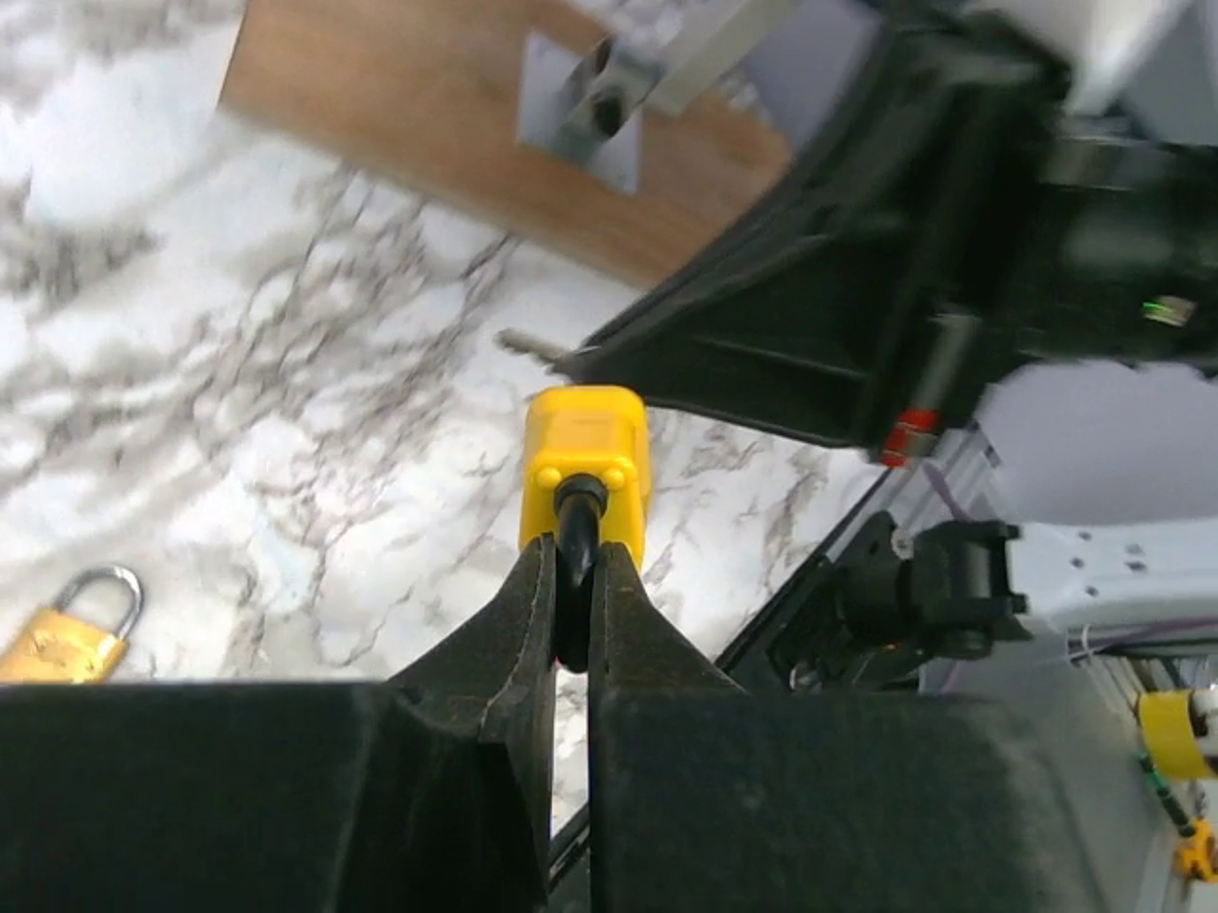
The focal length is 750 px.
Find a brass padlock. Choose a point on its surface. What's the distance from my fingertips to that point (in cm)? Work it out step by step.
Where the fingertips would meet: at (582, 559), depth ≈ 14.9 cm
Brass padlock: at (61, 647), depth ≈ 29.8 cm
Forward = object depth − fingertip depth = 29.8 − 14.9 = 14.9 cm
Right of the fingertips ≈ -21.7 cm
Down from the fingertips ≈ 5.5 cm
Total distance = √(forward² + right² + down²) = √(14.9² + (-21.7)² + 5.5²) = 26.9 cm
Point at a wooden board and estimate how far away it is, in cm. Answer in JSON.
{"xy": [400, 84], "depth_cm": 46.5}
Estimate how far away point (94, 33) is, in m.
0.379
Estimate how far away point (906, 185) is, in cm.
16.2
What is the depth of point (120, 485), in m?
0.336
